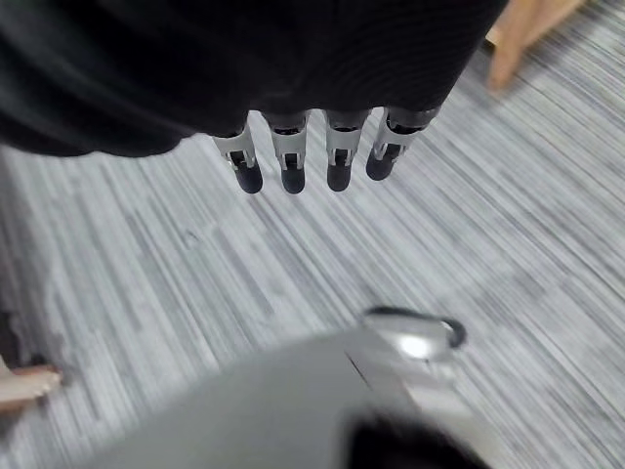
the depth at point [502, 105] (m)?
About 0.608 m
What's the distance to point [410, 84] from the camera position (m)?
About 0.066 m
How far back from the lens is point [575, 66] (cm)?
About 57.5 cm
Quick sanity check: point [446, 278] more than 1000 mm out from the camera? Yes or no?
No
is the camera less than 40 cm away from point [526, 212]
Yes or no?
No
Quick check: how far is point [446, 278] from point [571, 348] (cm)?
About 21.5 cm
